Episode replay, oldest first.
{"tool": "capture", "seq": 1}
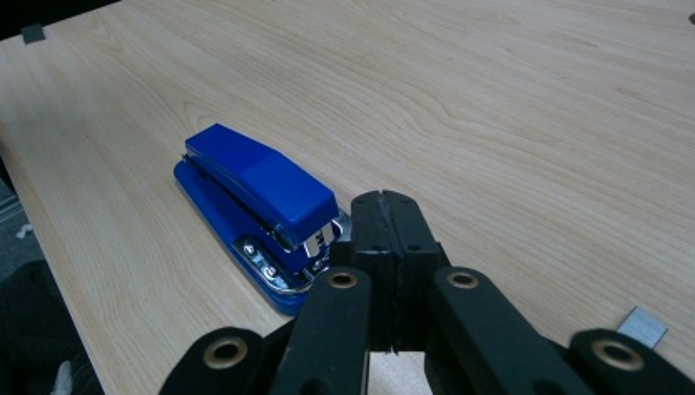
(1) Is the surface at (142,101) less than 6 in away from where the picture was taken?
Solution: No
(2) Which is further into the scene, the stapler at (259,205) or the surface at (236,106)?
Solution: The surface at (236,106)
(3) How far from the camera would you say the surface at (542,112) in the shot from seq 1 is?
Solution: 10.0 in
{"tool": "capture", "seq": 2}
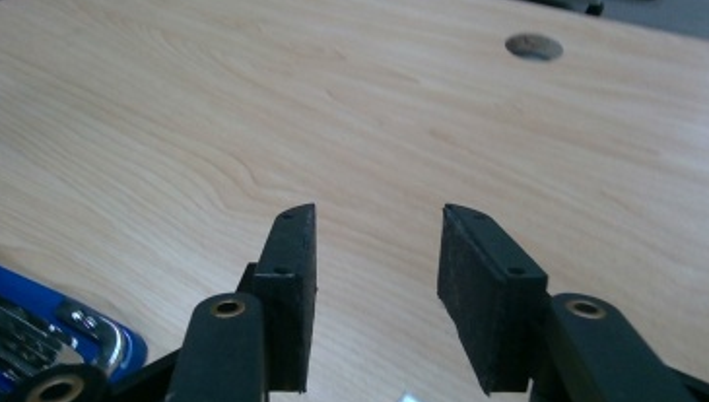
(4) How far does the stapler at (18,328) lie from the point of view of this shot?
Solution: 7.1 in
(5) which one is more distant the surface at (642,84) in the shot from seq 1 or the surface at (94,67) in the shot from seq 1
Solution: The surface at (94,67) in the shot from seq 1
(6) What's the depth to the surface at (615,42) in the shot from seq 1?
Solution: 12.0 in
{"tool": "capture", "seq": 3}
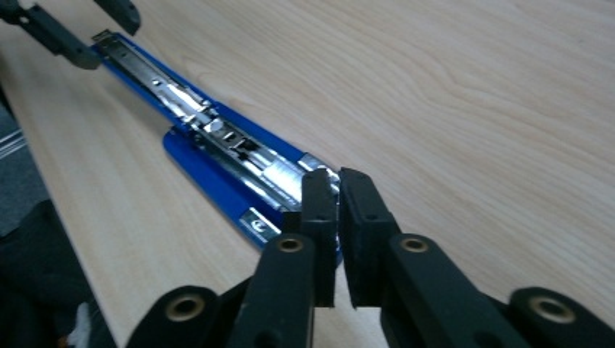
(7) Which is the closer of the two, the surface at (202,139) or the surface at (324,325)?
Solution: The surface at (324,325)
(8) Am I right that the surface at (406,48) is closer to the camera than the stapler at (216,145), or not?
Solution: No
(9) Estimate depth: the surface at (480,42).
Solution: 9.3 in
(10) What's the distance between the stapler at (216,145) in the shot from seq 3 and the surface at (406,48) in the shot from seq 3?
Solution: 6.5 in
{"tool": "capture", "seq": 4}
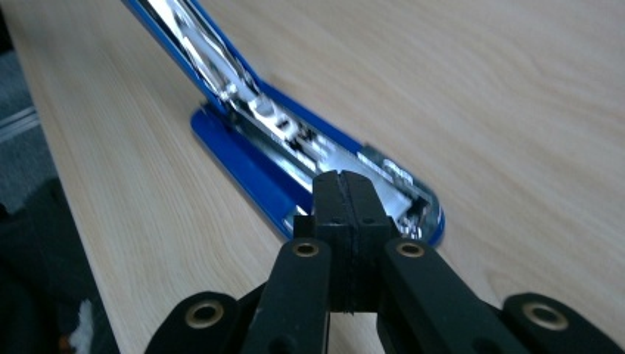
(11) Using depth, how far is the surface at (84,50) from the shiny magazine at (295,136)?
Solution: 7.6 in
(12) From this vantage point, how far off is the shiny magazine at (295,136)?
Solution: 5.5 in
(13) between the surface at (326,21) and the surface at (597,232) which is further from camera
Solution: The surface at (326,21)
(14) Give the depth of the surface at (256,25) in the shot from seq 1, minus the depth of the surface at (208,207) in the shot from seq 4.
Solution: 9.1 in
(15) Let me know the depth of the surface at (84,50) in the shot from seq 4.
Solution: 9.0 in
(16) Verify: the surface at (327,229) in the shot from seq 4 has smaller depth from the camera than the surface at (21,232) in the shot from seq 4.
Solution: Yes
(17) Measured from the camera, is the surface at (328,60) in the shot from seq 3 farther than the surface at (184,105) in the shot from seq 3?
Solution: Yes
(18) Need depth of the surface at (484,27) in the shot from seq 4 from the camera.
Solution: 8.1 in
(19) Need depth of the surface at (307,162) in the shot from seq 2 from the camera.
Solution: 11.2 in
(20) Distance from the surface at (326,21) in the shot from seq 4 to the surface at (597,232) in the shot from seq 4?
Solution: 7.6 in
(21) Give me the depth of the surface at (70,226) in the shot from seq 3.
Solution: 7.2 in
